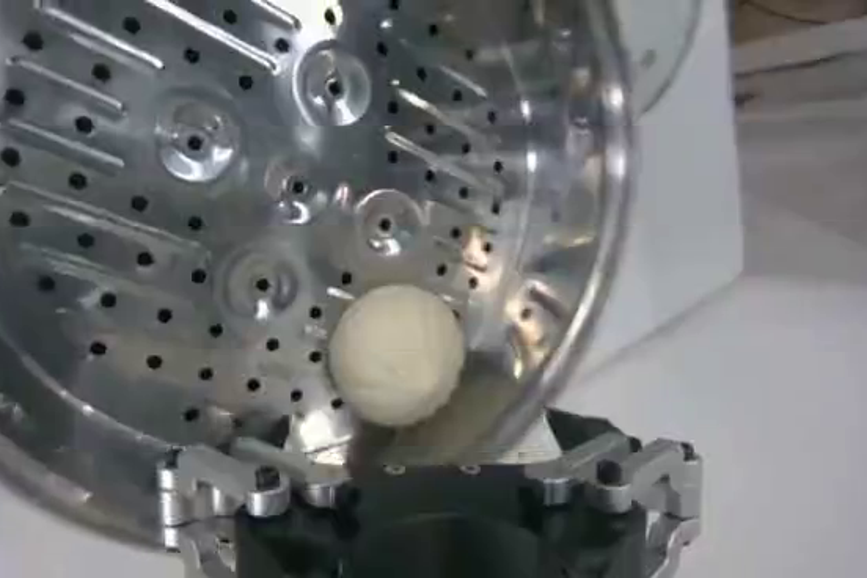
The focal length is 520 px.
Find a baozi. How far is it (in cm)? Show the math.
Pixel: (396, 354)
Edges: (396, 285), (396, 426)
Span in the image = 426 - 285 = 141 px
True span ≈ 7.4 cm
Depth = focal length × true span / span in the image = 520 × 7.4 / 141 = 27.3 cm
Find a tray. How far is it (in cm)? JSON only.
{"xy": [171, 173], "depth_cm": 23.4}
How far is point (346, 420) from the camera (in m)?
0.294
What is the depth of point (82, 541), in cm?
38.6
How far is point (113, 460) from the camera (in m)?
0.223
